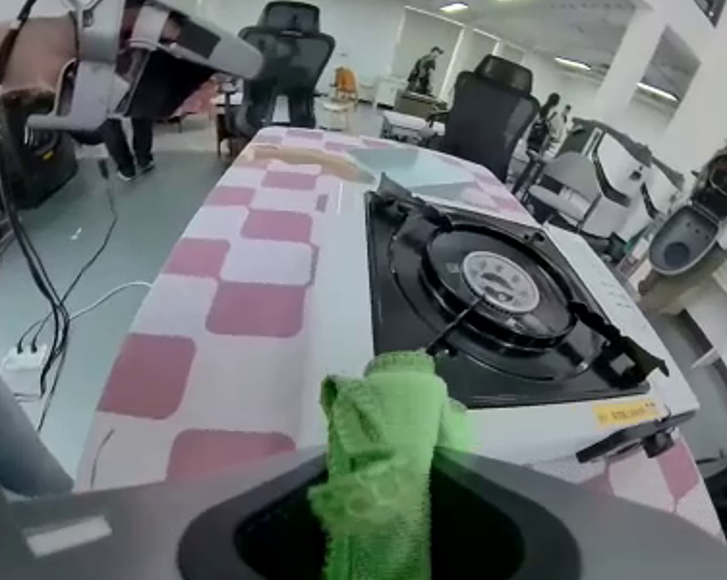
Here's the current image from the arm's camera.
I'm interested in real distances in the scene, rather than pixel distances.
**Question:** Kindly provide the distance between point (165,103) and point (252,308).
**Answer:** 197 mm.

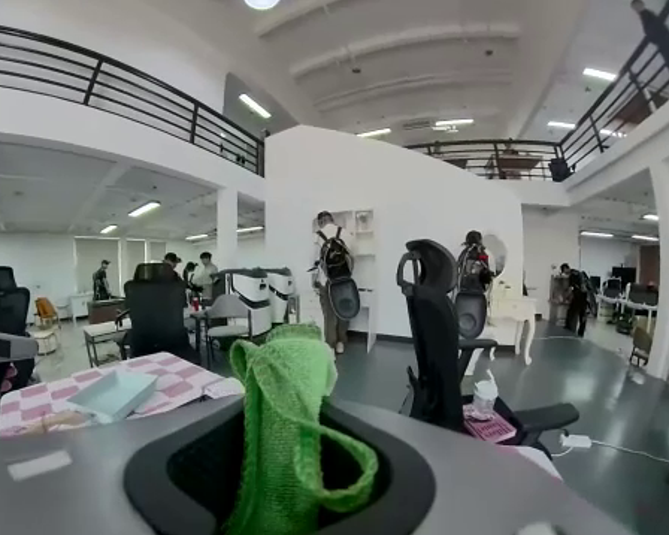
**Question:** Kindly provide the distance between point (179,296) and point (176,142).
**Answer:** 2110 mm.

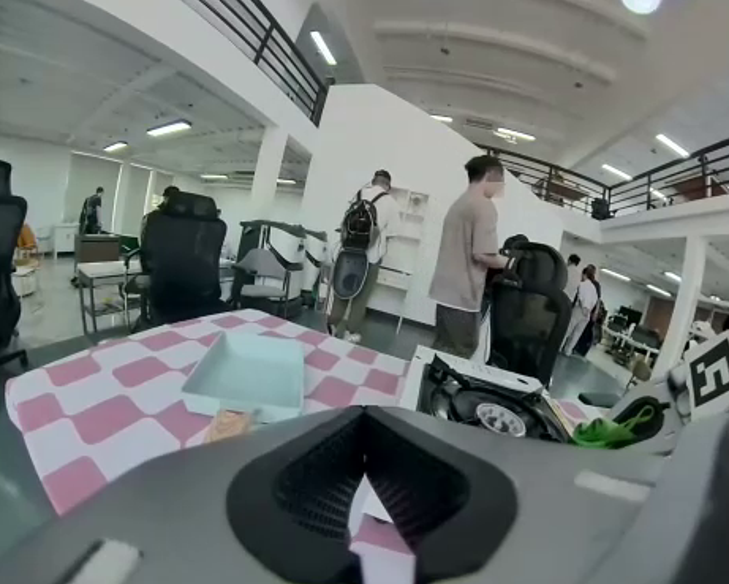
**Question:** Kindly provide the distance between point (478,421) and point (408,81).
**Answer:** 8357 mm.

